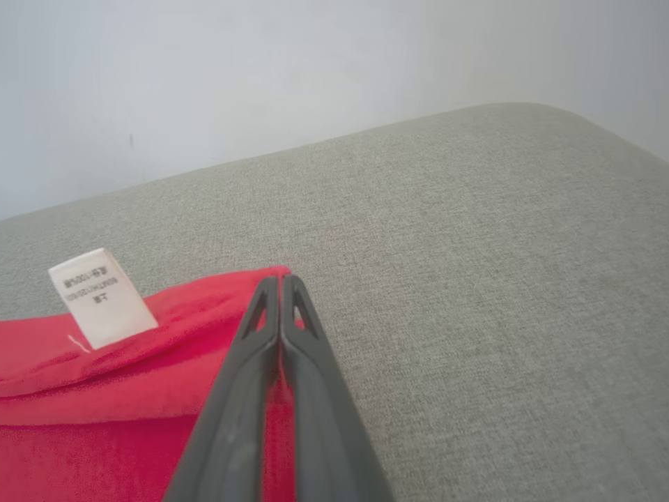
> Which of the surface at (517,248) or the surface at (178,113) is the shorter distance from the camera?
the surface at (517,248)
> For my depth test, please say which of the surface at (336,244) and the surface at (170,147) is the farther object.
the surface at (170,147)
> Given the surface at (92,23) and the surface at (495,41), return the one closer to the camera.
the surface at (92,23)
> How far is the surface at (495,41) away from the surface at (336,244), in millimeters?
408 millimeters
